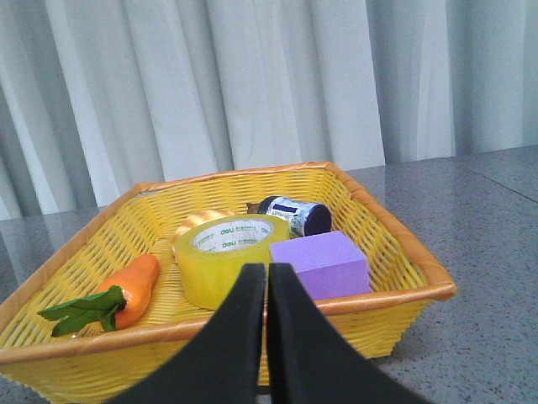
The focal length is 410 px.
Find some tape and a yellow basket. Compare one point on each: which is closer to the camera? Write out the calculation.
Tape: at (212, 252), depth ≈ 36.1 cm
Yellow basket: at (87, 368), depth ≈ 24.7 cm
Depths: 24.7 < 36.1
Closer: yellow basket
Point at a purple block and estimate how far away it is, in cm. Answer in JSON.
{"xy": [331, 268], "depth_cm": 28.7}
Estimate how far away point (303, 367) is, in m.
0.064
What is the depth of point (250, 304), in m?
0.088
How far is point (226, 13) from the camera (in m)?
0.676
